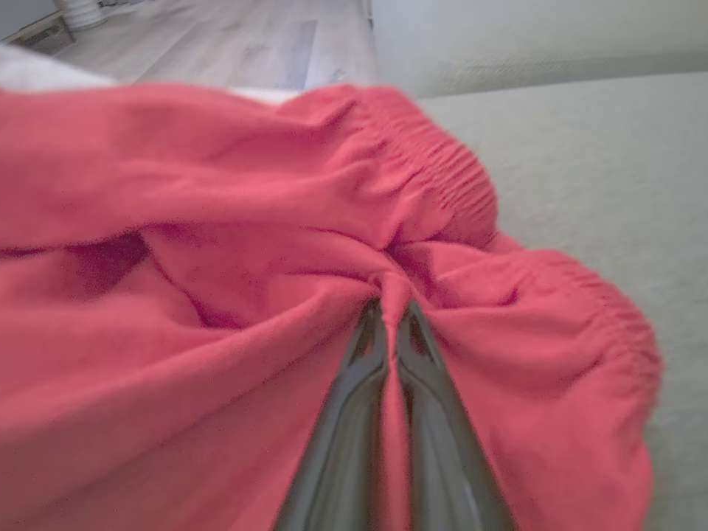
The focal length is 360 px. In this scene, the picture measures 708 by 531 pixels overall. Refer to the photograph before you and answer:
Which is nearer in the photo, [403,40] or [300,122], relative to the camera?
[300,122]

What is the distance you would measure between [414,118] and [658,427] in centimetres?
12.0

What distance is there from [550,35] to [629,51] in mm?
95

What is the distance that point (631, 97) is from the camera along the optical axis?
232mm

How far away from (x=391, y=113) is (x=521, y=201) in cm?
7.9

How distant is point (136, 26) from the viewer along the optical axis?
6.762 feet

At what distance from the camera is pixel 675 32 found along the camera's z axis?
1.325 ft

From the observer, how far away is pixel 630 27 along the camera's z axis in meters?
0.412

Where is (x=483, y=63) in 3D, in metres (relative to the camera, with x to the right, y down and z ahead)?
(0.152, -0.238, 0.415)

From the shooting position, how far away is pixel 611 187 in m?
0.161

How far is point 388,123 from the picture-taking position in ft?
0.397

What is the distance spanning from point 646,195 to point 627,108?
0.346ft

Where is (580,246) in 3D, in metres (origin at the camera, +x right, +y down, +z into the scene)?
(0.092, -0.008, 0.138)

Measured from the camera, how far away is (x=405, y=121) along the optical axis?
12.1 cm

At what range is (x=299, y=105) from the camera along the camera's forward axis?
0.419 feet

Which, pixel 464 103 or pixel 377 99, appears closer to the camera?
pixel 377 99

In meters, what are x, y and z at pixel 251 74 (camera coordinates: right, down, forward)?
(-0.375, -0.707, 1.395)

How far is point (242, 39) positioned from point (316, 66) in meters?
0.556

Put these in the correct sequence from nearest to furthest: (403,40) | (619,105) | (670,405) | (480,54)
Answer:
1. (670,405)
2. (619,105)
3. (480,54)
4. (403,40)

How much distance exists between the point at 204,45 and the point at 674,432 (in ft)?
6.704

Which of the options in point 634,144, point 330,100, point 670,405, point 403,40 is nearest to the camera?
point 670,405

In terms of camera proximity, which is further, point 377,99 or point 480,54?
point 480,54

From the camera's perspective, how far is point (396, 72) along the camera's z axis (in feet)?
1.739
